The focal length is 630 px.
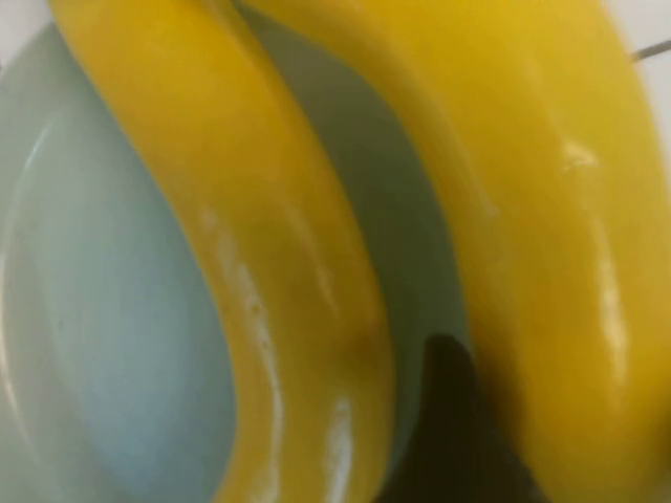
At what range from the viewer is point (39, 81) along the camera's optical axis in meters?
0.18

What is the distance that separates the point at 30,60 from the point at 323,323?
0.12 metres

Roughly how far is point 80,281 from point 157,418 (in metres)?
0.05

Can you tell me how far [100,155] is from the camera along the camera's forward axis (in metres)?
0.18

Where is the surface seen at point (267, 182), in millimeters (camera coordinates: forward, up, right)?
(120, 15, -11)

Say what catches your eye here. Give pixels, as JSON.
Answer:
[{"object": "outer banana", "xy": [545, 210]}]

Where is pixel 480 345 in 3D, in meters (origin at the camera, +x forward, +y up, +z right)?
(0.108, -0.015, 0.026)

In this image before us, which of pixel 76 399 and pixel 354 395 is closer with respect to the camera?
pixel 354 395

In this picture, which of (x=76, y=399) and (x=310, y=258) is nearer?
(x=310, y=258)

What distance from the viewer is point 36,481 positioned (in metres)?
0.18

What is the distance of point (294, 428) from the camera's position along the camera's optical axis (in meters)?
0.13

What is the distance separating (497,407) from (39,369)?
0.14 m

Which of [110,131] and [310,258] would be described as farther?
[110,131]

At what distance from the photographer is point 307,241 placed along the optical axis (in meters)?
0.12

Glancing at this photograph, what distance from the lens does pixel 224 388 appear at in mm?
173

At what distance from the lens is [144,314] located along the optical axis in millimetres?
181

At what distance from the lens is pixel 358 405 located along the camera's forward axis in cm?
12.4

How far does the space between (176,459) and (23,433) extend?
1.83 inches
